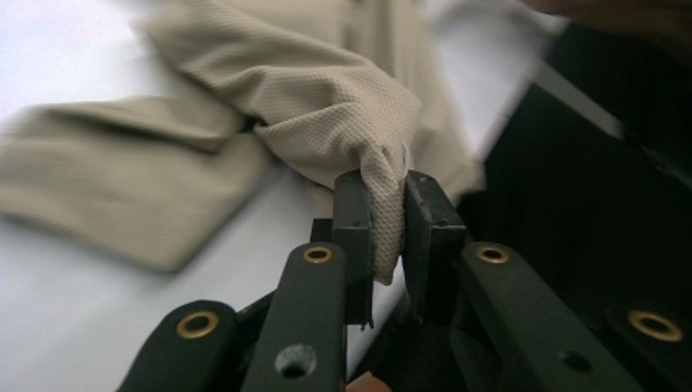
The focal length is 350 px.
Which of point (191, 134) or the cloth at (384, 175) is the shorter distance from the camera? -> the cloth at (384, 175)
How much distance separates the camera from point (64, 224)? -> 4.0 inches
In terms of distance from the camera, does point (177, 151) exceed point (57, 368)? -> yes
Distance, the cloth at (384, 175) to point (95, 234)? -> 3.4 inches
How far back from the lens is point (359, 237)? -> 2.9 inches
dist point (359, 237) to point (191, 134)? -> 3.5 inches
